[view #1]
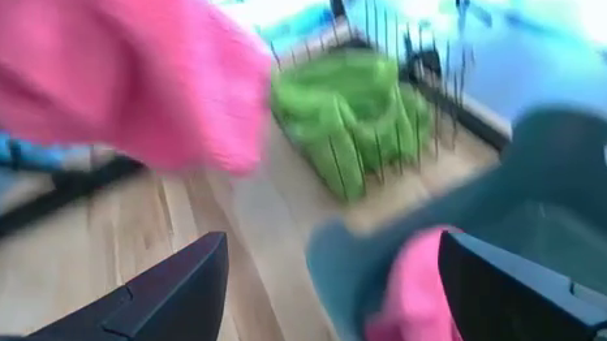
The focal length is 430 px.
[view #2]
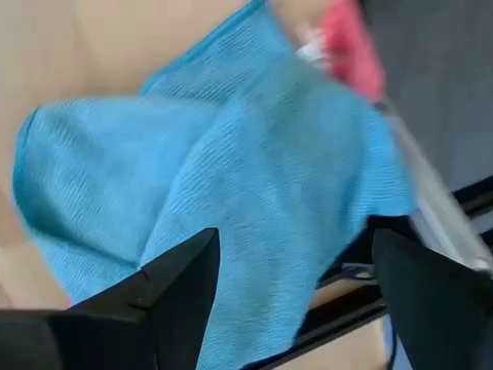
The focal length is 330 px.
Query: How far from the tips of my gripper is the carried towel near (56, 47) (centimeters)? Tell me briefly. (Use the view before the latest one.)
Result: Something like 11.6 cm.
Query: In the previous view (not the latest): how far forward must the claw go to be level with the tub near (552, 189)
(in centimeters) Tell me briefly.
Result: About 28.9 cm, forward only.
